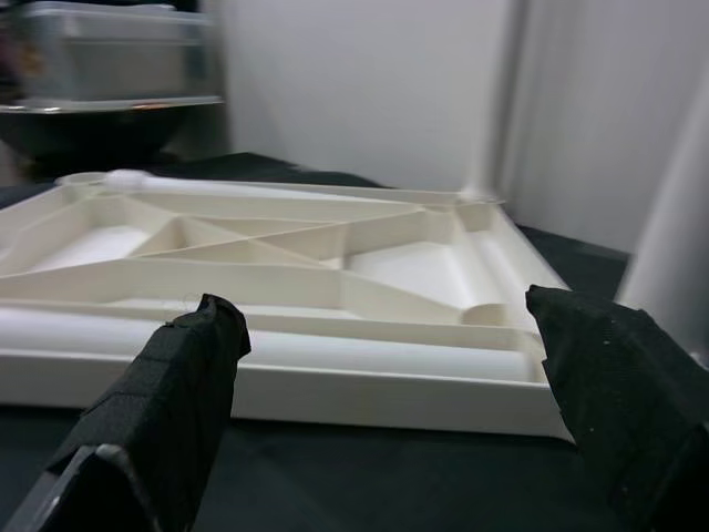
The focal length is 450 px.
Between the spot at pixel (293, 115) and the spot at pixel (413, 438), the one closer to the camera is the spot at pixel (413, 438).
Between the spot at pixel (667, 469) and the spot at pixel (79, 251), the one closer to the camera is the spot at pixel (667, 469).
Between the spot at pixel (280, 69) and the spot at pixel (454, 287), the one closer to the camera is the spot at pixel (454, 287).
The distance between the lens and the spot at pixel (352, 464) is 22.4 cm.
